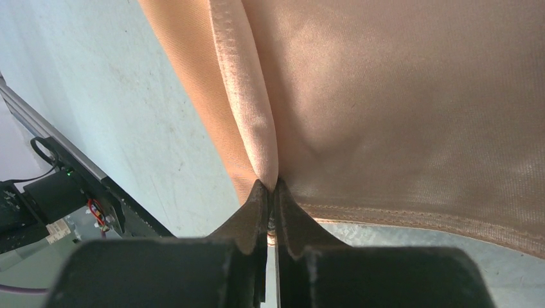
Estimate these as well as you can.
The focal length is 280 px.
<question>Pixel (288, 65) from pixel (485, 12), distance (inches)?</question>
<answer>2.6 inches</answer>
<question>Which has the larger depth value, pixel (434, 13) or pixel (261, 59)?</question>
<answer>pixel (261, 59)</answer>
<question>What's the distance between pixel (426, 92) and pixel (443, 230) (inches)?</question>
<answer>2.2 inches</answer>
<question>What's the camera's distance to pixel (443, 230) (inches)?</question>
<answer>4.3 inches</answer>
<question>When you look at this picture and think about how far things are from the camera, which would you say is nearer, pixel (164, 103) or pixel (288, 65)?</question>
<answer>pixel (288, 65)</answer>
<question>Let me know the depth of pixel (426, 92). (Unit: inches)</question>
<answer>3.5 inches</answer>
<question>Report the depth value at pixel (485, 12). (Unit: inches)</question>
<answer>2.8 inches</answer>
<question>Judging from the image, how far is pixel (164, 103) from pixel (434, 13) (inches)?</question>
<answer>6.5 inches</answer>
